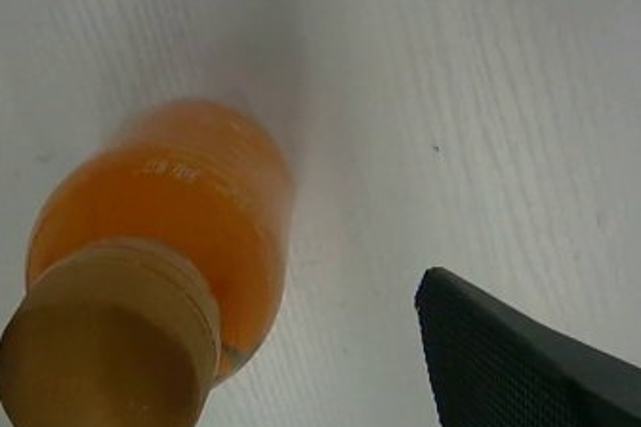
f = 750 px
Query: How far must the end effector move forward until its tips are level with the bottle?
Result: Approximately 0.011 meters.
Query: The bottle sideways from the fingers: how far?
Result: Left: 0.005 meters.
